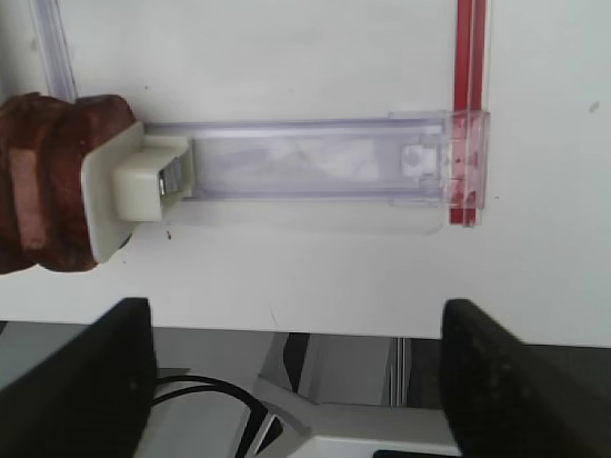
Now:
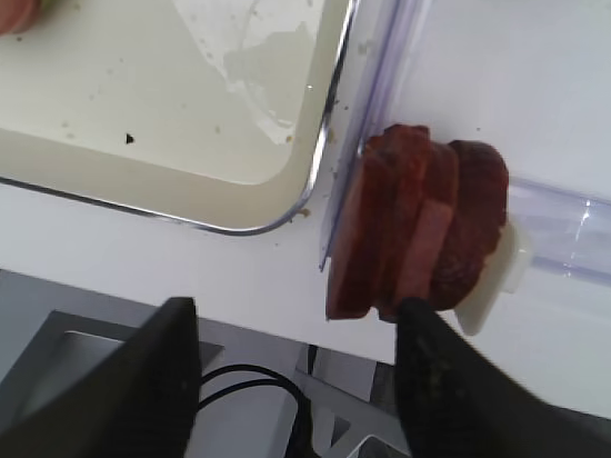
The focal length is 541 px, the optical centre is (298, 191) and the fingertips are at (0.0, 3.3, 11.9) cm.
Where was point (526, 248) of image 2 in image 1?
[151, 173]
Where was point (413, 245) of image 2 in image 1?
[16, 193]
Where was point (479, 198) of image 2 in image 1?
[71, 137]
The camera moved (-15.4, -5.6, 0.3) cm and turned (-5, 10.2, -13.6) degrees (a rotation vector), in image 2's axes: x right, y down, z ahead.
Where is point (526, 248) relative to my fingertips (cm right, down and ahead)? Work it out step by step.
In image 1: (151, 173)
Lens distortion: small
Without the rotation = (151, 173) rotated by (5, -10.2, 13.6) degrees = (55, 74)
Shift in x = 55 - 526 = -471 px
Pixels from centre = 55 - 298 = -243 px
Depth = (focal length * move right - pixels from centre * move ahead) / shift = (541 * (-15.4) - (-243) * 0.3) / (-471) = (-8331.4 - (-72.9)) / (-471) = -8258.5 / (-471) = 17.5 cm
Right of the camera = (x - centre x) * depth / focal length = (526 - 298) * 17.5 / 541 = 7.4 cm
Down from the camera = (y - centre y) * depth / focal length = (248 - 191) * 17.5 / 541 = 1.8 cm
From the fingertips = (right, down, depth) - fingertips = (7.4, 1.8, 17.5) - (0.0, 3.3, 11.9) = (7.4, -1.5, 5.6) cm
Would the fingertips close on that exact spot? no
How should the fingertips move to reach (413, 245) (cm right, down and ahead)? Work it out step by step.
In image 1: (16, 193)
Lens distortion: small
Without the rotation = (16, 193) rotated by (5, -10.2, 13.6) degrees = (-109, 56)
Shift in x = -109 - 413 = -522 px
Pixels from centre = -109 - 298 = -407 px
Depth = (focal length * move right - pixels from centre * move ahead) / shift = (541 * (-15.4) - (-407) * 0.3) / (-522) = (-8331.4 - (-122.1)) / (-522) = -8209.3 / (-522) = 15.7 cm
Right of the camera = (x - centre x) * depth / focal length = (413 - 298) * 15.7 / 541 = 3.3 cm
Down from the camera = (y - centre y) * depth / focal length = (245 - 191) * 15.7 / 541 = 1.6 cm
From the fingertips = (right, down, depth) - fingertips = (3.3, 1.6, 15.7) - (0.0, 3.3, 11.9) = (3.3, -1.7, 3.8) cm
Would the fingertips close on that exact spot? no
